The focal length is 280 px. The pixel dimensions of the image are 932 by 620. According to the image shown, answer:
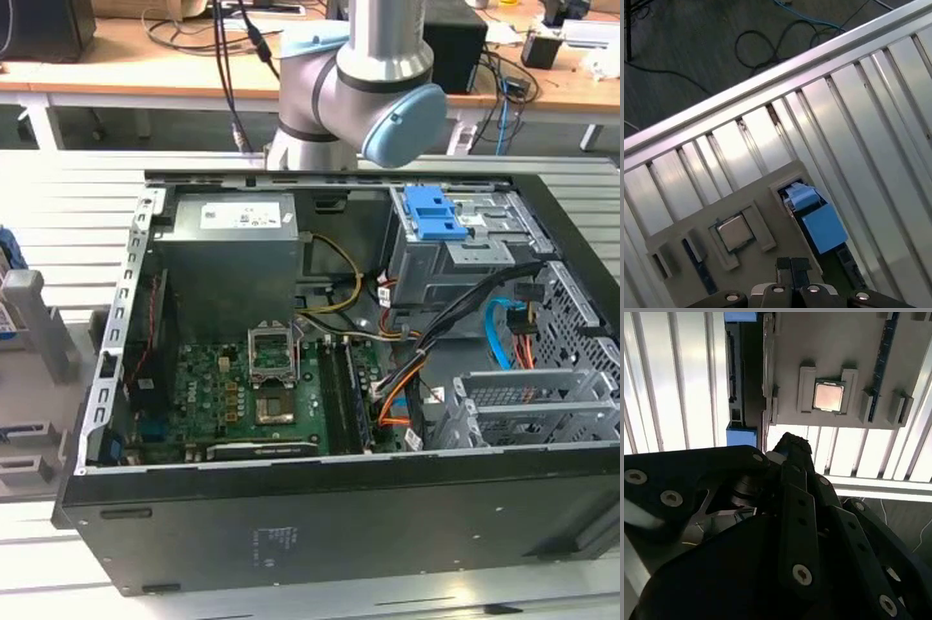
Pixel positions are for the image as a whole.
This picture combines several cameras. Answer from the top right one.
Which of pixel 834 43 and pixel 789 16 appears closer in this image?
pixel 834 43

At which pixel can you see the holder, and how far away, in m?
(754, 195), 0.326 m

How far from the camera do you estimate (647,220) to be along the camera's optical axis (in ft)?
1.079

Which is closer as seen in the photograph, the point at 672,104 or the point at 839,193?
the point at 839,193

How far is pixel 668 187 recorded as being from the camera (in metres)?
0.333

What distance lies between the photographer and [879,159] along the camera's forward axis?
34.3 centimetres

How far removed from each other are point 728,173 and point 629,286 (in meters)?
0.178

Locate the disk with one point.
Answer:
(814, 217)

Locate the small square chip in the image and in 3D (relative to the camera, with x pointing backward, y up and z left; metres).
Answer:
[734,232], at (-0.313, -0.089, 0.049)

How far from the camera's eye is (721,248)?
313 millimetres

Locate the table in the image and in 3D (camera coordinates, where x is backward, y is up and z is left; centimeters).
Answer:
(888, 131), at (-34.7, 2.8, -13.5)

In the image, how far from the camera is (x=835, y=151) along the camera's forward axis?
1.123 feet

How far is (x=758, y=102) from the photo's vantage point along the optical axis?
34.1cm

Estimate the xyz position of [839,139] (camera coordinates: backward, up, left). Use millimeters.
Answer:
(-343, 18, -75)

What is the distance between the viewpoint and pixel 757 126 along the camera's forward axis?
1.118 feet

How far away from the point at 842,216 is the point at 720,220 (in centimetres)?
14.5

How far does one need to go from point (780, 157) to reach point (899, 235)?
173 millimetres

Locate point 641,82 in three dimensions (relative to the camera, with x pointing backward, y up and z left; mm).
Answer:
(-1180, 302, 575)

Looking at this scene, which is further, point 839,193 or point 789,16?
point 789,16

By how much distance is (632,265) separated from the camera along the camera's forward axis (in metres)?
0.325

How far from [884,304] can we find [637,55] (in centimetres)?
134.2
